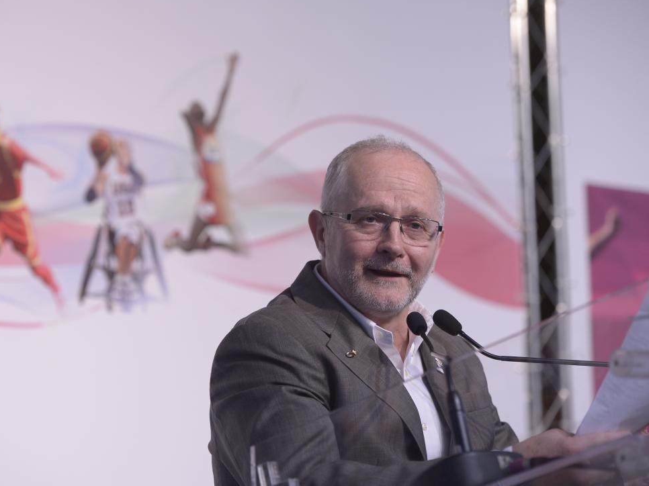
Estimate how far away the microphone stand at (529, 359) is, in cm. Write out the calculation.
Opposite edges: (459, 336), (607, 367)
Real span across the view ≈ 18.5 cm
Span in pixels = √((607 − 459)² + (367 − 336)²) = 151 px
Focal length ≈ 3020 px
Depth = focal length × real span ÷ span in pixels = 3020 × 18.5 ÷ 151 = 370.0 cm
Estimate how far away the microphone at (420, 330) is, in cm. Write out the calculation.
Opposite edges: (414, 311), (430, 352)
Real span across the view ≈ 5.5 cm
Span in pixels = √((430 − 414)² + (352 − 311)²) = 44 px
Depth = focal length × real span ÷ span in pixels = 3020 × 5.5 ÷ 44 = 377.5 cm
